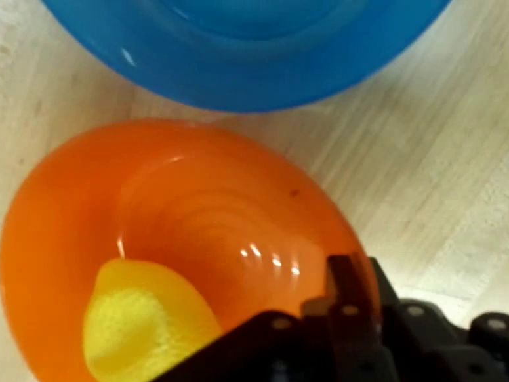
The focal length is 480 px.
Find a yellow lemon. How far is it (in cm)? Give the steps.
Location: (143, 325)
Opposite edges: (83, 351), (189, 282)
Size in pixels = √((189 − 83)² + (351 − 282)²) = 126 px
Physical size ≈ 4.4 cm
Depth = focal length × physical size ÷ size in pixels = 480 × 4.4 ÷ 126 = 16.8 cm
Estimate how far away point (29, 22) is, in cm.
16.7
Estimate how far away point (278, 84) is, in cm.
14.9
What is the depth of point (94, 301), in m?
0.174
